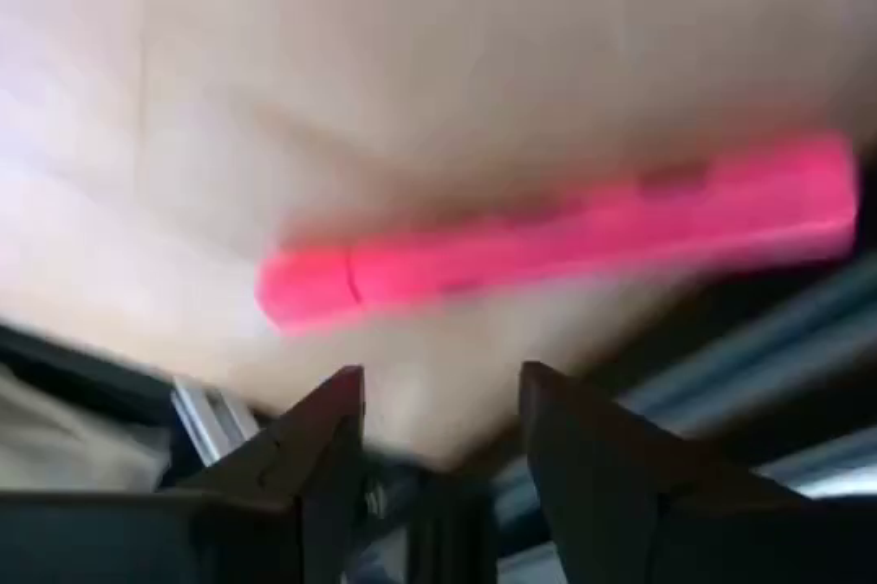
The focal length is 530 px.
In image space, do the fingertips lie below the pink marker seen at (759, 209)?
Yes.
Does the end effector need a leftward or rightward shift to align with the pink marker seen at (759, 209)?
That's right.
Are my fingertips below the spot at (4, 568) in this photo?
No.
